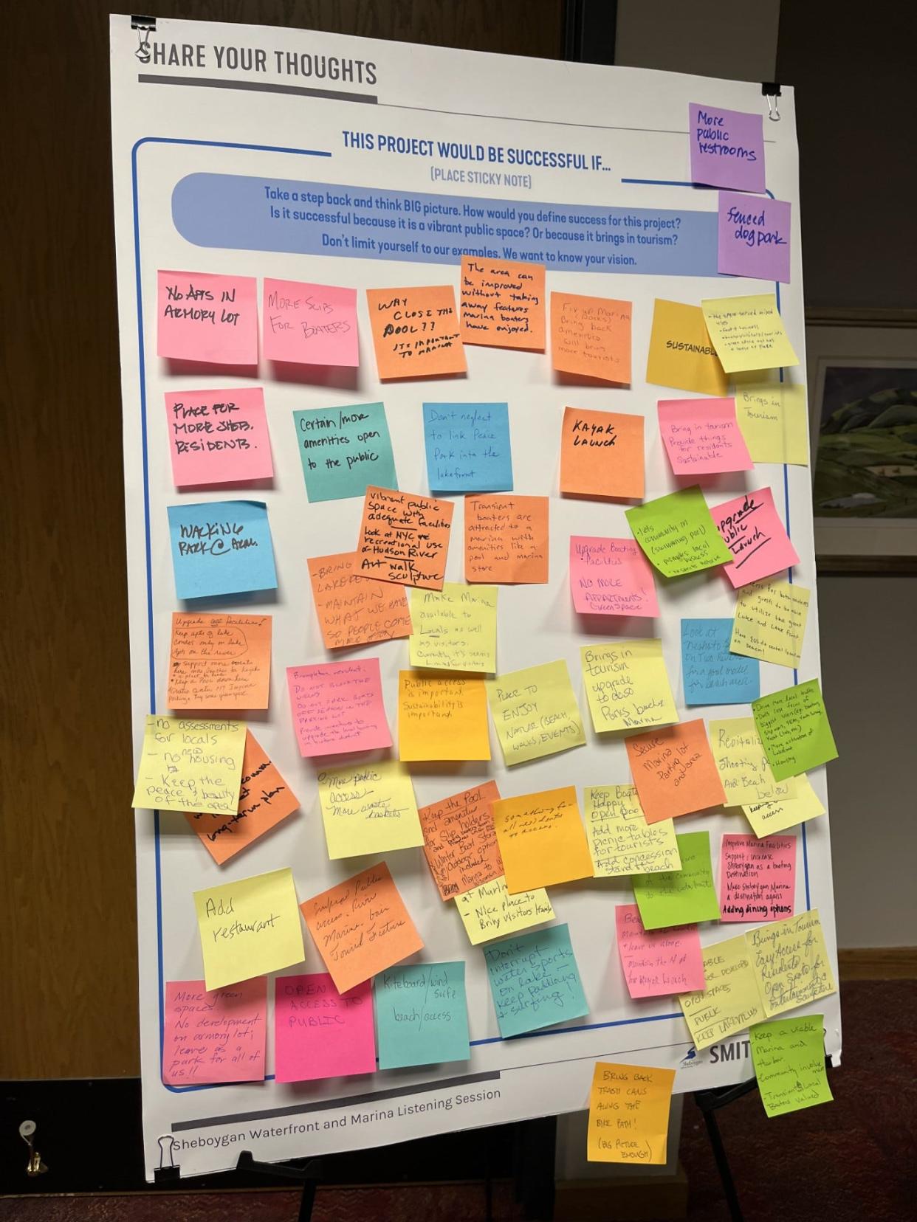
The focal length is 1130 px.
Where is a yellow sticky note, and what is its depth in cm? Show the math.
Pixel: (248, 927)
Edge pixels: (204, 981), (292, 873)
Apparent span = √((292 − 204)² + (981 − 873)²) = 139 px
Actual span ≈ 10.1 cm
Distance = focal length × actual span / apparent span = 1130 × 10.1 / 139 = 82.1 cm
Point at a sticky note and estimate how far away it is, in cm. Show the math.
Pixel: (249, 808)
Edge pixels: (212, 857), (277, 767)
Apparent span = √((277 − 212)² + (857 − 767)²) = 111 px
Actual span ≈ 8.1 cm
Distance = focal length × actual span / apparent span = 1130 × 8.1 / 111 = 82.5 cm
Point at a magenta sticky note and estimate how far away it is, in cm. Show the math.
Pixel: (218, 437)
Edge pixels: (167, 423), (269, 449)
Apparent span = √((269 − 167)² + (449 − 423)²) = 105 px
Actual span ≈ 7.6 cm
Distance = focal length × actual span / apparent span = 1130 × 7.6 / 105 = 81.8 cm
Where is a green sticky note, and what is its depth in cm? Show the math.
Pixel: (678, 533)
Edge pixels: (633, 508), (728, 561)
Apparent span = √((728 − 633)² + (561 − 508)²) = 109 px
Actual span ≈ 8.5 cm
Distance = focal length × actual span / apparent span = 1130 × 8.5 / 109 = 88.1 cm
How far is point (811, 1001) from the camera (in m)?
0.91
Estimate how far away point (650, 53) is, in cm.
107.7
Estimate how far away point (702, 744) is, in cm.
89.1
